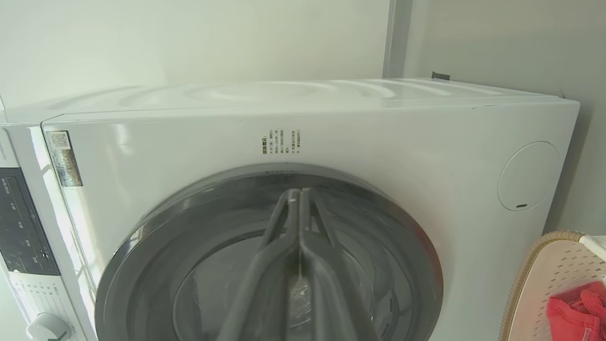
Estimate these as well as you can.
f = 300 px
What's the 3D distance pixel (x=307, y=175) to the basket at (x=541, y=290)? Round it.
0.38 m
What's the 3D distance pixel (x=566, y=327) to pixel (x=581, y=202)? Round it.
0.20 m
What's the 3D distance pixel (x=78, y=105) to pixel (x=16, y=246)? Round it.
0.21 m
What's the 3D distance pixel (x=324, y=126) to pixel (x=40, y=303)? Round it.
0.50 m
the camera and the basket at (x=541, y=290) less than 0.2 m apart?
no
